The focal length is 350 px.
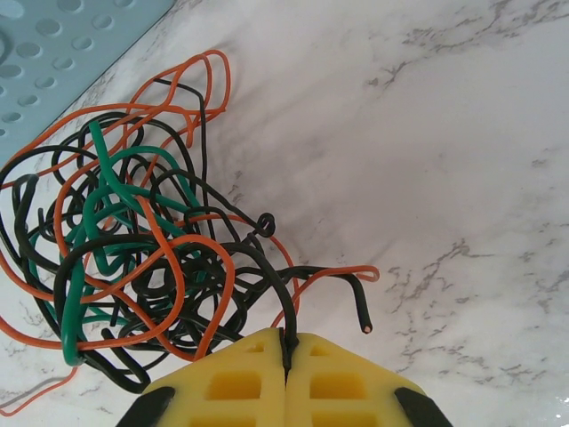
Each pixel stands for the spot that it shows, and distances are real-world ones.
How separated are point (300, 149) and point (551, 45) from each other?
89 millimetres

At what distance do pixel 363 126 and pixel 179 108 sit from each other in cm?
8.4

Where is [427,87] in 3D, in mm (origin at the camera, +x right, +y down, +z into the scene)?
(51, -46, 125)

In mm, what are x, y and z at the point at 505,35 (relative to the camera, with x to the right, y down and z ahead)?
(73, -60, 115)

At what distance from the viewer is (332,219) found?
0.137 metres

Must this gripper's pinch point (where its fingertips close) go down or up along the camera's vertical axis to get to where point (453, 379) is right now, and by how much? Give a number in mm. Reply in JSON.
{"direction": "down", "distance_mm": 21}

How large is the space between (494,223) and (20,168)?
9.93 inches

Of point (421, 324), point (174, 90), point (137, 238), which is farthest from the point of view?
point (174, 90)

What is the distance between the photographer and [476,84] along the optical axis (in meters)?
0.119

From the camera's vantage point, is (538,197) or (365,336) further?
(365,336)

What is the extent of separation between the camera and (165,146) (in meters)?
0.168

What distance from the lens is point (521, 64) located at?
11.4 cm

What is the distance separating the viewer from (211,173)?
0.523 ft

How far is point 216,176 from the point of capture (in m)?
0.158

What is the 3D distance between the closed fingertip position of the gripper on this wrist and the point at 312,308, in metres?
0.048

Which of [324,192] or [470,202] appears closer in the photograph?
[470,202]

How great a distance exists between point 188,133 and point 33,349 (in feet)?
0.536

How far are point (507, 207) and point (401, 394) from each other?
0.270 feet

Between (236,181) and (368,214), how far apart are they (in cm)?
5.9

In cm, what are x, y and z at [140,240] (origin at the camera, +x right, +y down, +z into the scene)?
(-4.3, 0.7, 10.5)

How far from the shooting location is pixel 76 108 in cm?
19.4

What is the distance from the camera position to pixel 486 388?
0.116 metres

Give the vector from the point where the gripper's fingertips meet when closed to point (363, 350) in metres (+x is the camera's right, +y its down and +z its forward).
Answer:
(0.029, 0.015, 0.039)

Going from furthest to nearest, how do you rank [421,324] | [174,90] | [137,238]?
[174,90] → [421,324] → [137,238]

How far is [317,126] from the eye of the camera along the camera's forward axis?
0.460ft

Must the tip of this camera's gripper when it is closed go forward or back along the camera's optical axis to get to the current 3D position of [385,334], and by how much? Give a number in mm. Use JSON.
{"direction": "forward", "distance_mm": 36}

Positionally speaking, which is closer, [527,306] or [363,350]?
[527,306]
